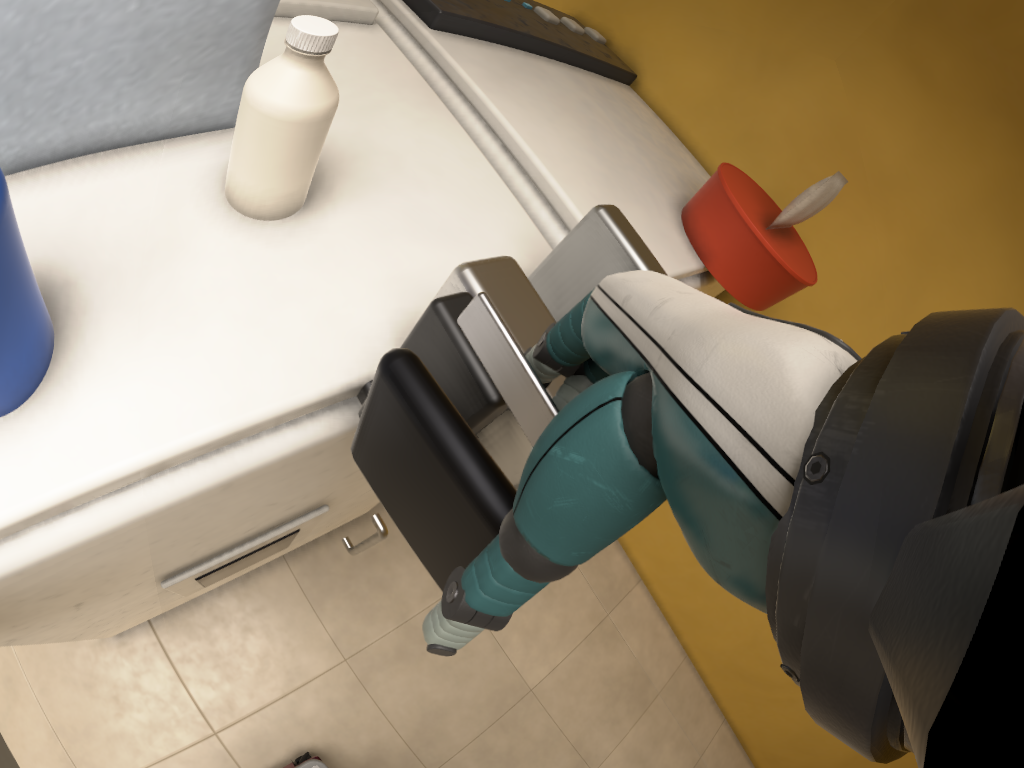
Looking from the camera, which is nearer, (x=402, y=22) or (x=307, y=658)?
(x=402, y=22)

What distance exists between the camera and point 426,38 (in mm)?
729

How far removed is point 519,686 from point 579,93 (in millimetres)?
1724

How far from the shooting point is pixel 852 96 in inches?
32.64

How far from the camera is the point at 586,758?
1335 mm

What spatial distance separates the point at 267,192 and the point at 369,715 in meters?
1.351

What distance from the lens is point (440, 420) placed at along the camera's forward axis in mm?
201

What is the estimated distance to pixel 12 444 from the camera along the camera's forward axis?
0.197 meters

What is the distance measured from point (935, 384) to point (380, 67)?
0.807 metres

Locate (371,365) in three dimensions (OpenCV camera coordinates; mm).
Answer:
(-118, -16, 390)

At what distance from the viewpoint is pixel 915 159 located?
777 mm

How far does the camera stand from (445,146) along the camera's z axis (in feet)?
1.958

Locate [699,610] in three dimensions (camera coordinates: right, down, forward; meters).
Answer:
(0.753, 0.909, 1.672)

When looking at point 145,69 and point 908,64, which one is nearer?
point 145,69

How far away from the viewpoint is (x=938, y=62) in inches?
24.69

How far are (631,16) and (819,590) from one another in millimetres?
1629

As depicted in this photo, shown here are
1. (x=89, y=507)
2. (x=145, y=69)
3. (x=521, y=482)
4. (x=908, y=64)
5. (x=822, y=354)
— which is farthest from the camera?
(x=908, y=64)

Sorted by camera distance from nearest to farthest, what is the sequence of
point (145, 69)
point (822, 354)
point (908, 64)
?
1. point (822, 354)
2. point (145, 69)
3. point (908, 64)

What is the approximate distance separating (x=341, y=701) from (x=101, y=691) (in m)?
0.692

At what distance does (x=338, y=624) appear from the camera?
1.191m

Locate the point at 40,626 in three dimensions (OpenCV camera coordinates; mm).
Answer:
(-607, 312, 340)

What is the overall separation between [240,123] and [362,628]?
1.317 meters

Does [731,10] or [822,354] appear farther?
[731,10]
